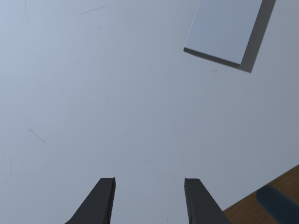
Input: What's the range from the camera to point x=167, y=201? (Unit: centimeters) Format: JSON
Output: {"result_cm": 34.1}
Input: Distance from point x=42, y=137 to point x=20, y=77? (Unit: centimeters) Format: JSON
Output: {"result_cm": 9.8}
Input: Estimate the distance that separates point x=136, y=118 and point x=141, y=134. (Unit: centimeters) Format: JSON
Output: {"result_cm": 2.5}
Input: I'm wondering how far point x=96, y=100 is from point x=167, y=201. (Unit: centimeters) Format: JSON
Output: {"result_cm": 17.8}
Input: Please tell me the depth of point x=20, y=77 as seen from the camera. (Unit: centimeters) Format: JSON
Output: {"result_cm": 36.3}
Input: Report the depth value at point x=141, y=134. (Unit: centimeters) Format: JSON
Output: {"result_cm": 34.5}
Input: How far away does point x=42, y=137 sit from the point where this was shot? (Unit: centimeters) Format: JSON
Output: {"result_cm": 35.9}
